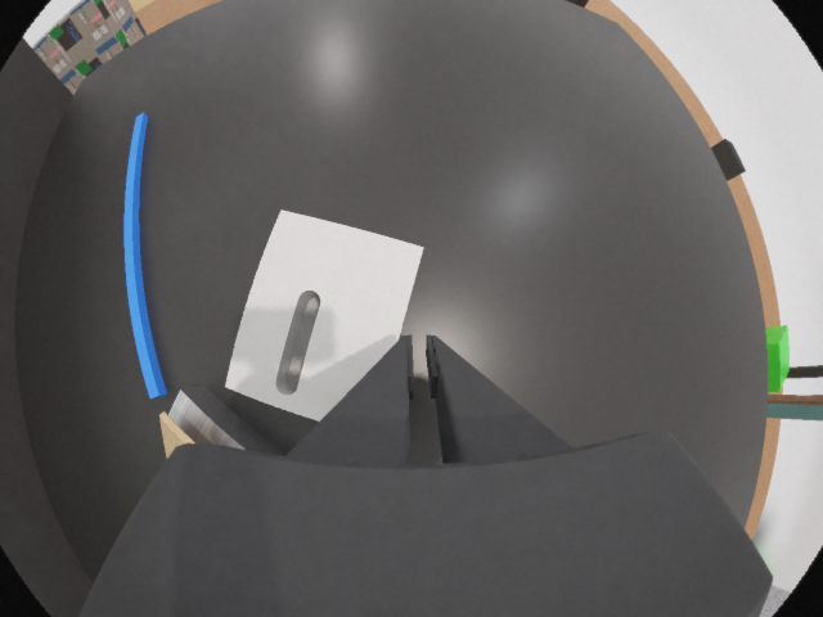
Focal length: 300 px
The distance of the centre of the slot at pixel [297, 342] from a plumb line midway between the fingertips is 2.5 inches.
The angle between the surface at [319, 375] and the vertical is 90 degrees.
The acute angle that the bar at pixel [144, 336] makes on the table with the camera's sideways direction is 68 degrees.
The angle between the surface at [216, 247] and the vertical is 90 degrees.
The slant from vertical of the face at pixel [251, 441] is 0 degrees.
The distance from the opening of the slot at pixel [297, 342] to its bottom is 0.9 inches.
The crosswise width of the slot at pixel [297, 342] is 0.5 inches.
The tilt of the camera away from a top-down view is 10 degrees.
